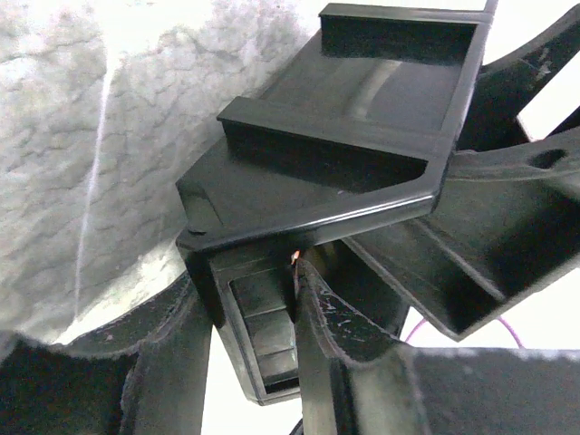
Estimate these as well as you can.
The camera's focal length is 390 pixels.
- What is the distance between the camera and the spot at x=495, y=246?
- 0.130 m.
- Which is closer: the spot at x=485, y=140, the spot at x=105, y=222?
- The spot at x=105, y=222.
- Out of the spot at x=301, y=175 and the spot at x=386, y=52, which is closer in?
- The spot at x=301, y=175.
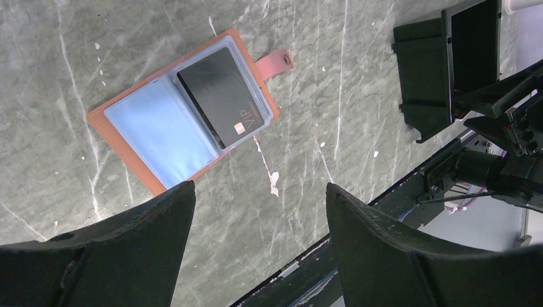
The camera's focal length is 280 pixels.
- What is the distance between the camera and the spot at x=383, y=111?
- 0.405 m.
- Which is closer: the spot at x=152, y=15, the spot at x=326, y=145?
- The spot at x=152, y=15.
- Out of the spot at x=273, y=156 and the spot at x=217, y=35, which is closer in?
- The spot at x=217, y=35.
